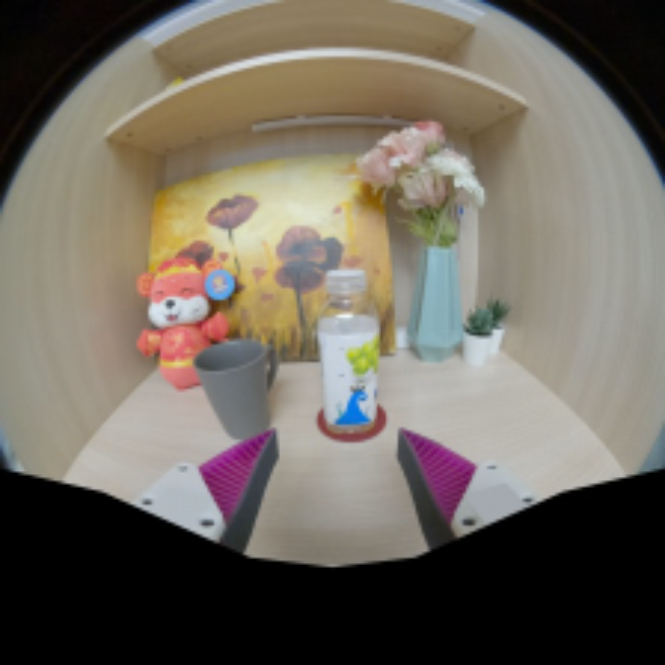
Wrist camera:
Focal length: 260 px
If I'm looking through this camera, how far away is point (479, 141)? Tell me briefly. 0.388 m.
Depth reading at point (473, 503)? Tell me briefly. Roughly 0.067 m from the viewpoint.
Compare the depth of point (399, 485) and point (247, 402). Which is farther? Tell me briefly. Point (247, 402) lies farther out.
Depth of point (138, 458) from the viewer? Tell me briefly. Maybe 0.224 m.
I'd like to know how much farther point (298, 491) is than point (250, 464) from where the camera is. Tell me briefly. Point (298, 491) is farther by 0.102 m.
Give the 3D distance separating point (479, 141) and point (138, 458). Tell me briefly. It comes to 0.845 m.
